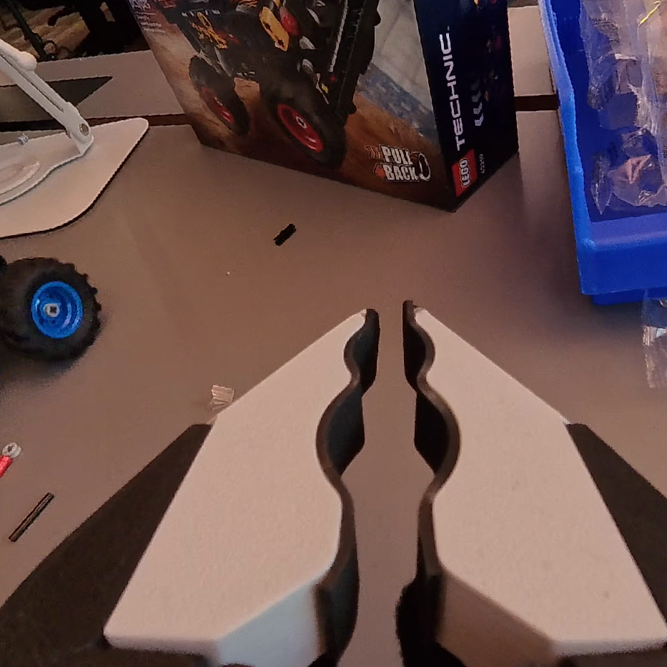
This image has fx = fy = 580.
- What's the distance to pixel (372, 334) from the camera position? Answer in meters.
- 0.129 m
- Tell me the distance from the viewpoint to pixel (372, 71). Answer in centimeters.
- 30.2 cm
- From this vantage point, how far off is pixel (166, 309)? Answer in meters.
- 0.352 m
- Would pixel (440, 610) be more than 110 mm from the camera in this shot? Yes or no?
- No
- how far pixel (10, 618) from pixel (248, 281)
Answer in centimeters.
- 28.8 cm
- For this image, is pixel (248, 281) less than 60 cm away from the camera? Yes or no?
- Yes
